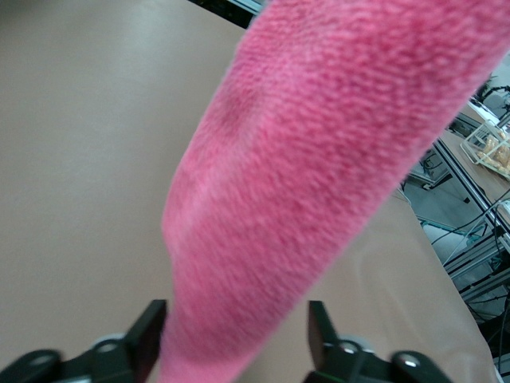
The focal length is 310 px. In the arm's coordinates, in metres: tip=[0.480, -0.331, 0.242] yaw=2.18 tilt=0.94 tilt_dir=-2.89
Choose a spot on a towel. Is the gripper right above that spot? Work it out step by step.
Towel: pixel (337, 92)
Spot straight below the gripper: (238, 311)
Gap right in the image ≈ -0.014 m (measured parallel to the ground, though from here the point appears right of the landing spot)
Gap up in the image ≈ 0.022 m
Image right, in the arm's axes = (cos(yaw), sin(yaw)) = (cos(2.18), sin(2.18)) = (-0.572, 0.820)
Image up, in the arm's axes = (-sin(yaw), cos(yaw)) = (-0.820, -0.572)
Move = gap right × image right + gap up × image up = -0.014 × (-0.572, 0.820) + 0.022 × (-0.820, -0.572) = (-0.010, -0.024) m
Target = tip + move = (0.480, -0.331) + (-0.010, -0.024) = (0.470, -0.355) m
Distance to move = √((-0.010)² + (-0.024)²) = 0.026 m
Lined up (within 0.02 m)? 0.026 ≥ 0.02, so no
